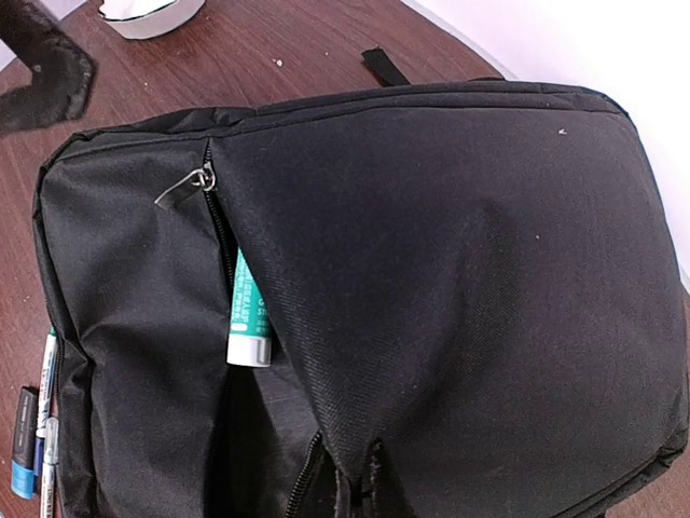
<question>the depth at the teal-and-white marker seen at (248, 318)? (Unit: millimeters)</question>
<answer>I'd estimate 148 mm.</answer>
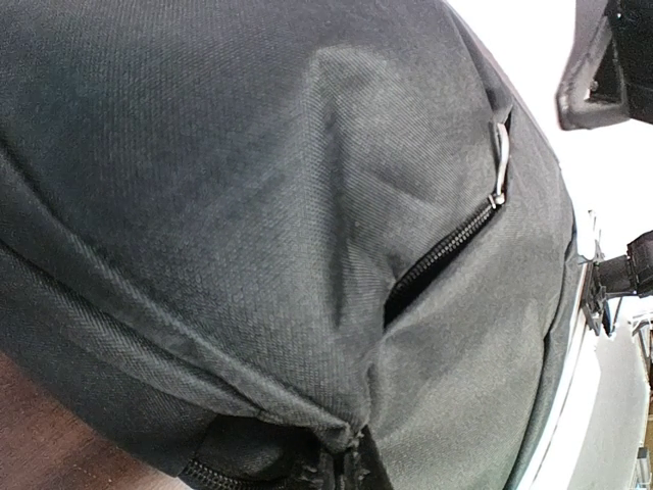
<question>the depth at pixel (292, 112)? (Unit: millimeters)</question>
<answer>I'd estimate 70 mm.</answer>
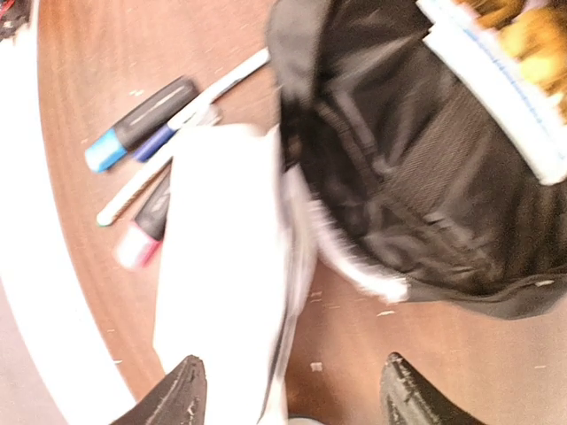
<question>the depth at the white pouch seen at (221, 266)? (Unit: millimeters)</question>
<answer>I'd estimate 126 mm.</answer>
